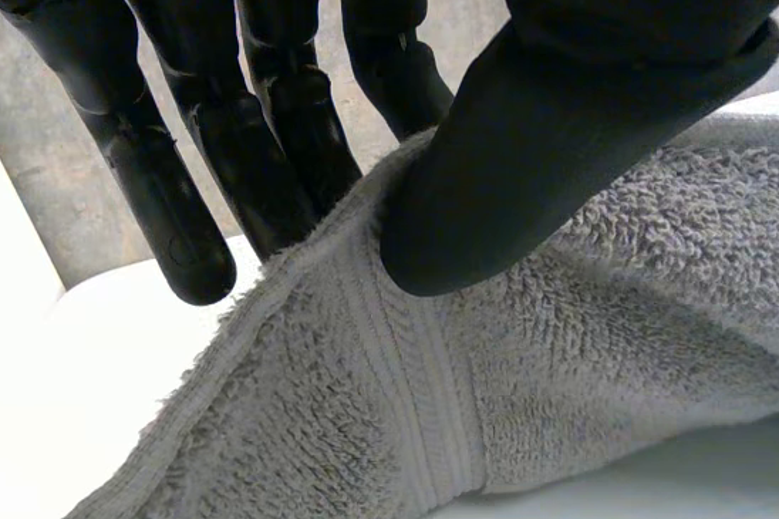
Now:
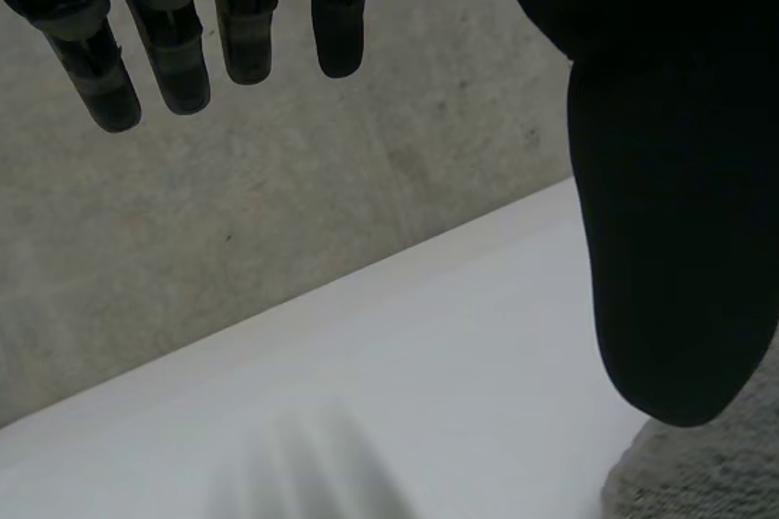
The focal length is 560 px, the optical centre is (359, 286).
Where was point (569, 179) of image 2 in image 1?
hidden
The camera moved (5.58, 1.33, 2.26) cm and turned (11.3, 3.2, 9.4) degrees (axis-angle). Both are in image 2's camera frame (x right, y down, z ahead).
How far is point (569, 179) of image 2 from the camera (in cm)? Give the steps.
Same point in image 1: hidden, so can't triangulate
Depth by eye ~ 76.3 cm
